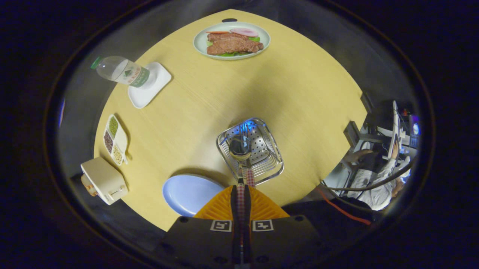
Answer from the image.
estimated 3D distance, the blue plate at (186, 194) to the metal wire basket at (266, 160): 23.7 cm
